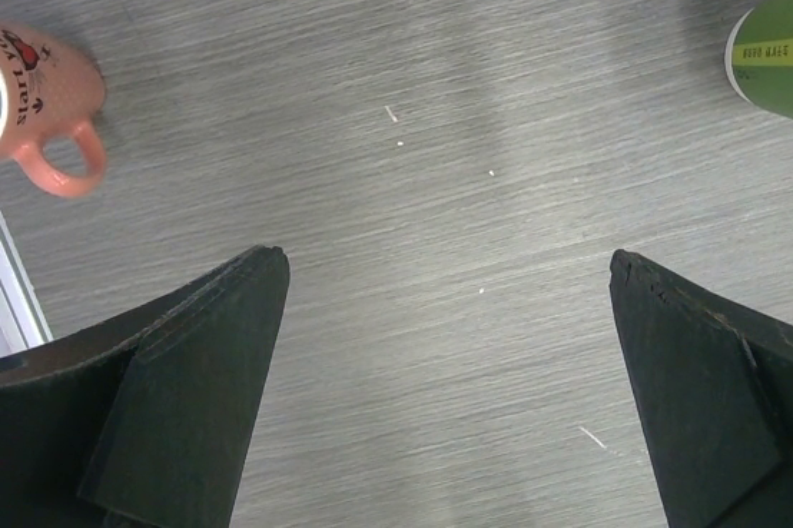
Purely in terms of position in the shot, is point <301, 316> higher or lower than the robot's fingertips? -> lower
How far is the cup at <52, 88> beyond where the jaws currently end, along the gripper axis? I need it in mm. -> approx. 124 millimeters
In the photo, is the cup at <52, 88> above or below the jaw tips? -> above
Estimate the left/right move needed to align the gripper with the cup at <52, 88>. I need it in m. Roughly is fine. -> 0.19 meters to the left
